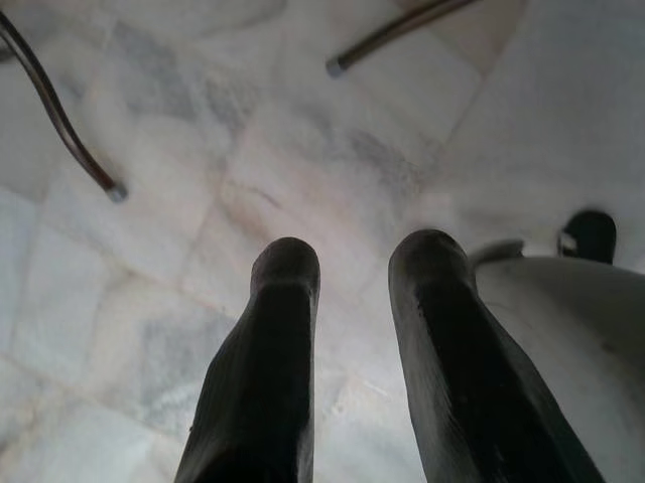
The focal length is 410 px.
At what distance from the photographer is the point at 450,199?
1.934ft

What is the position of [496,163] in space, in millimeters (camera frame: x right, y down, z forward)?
(239, -107, 577)

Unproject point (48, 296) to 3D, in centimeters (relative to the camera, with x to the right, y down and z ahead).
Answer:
(-45.9, 9.4, 67.7)

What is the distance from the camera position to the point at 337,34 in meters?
0.583

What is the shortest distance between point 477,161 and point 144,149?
1.628 feet

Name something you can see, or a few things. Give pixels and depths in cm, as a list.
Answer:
- pale tiled floor [203, 151]: 62.4 cm

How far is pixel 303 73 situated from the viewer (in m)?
0.596

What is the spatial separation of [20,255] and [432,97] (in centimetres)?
69.7

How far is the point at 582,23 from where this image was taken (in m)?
0.549

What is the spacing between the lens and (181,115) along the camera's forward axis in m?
0.622

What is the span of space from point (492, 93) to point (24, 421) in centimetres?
92.2

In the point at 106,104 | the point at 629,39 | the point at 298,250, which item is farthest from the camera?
the point at 106,104

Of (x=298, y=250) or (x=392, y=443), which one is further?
(x=392, y=443)

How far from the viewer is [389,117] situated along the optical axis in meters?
0.587

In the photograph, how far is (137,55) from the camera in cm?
62.3

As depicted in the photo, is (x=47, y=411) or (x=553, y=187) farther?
(x=47, y=411)

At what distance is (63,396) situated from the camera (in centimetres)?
69.5

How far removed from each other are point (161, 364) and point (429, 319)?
691mm
